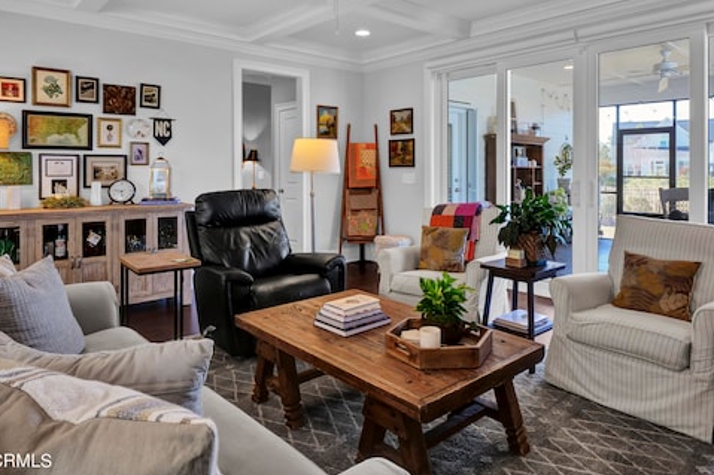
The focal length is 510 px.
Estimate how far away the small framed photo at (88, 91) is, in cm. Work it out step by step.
Edge pixels: (87, 76), (87, 103)
Actual span ≈ 23.0 cm
Span in the image = 103 − 76 = 27 px
Depth = focal length × actual span ÷ span in the image = 510 × 23.0 ÷ 27 = 434.4 cm
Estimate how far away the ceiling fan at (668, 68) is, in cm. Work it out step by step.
Edge pixels: (666, 42), (665, 92)
Actual span ≈ 38.7 cm
Span in the image = √((666 − 665)² + (92 − 42)²) = 50 px
Depth = focal length × actual span ÷ span in the image = 510 × 38.7 ÷ 50 = 394.7 cm
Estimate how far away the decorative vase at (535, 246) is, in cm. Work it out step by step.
Edge pixels: (527, 233), (538, 263)
Actual span ≈ 20.3 cm
Span in the image = √((538 − 527)² + (263 − 233)²) = 32 px
Depth = focal length × actual span ÷ span in the image = 510 × 20.3 ÷ 32 = 323.5 cm
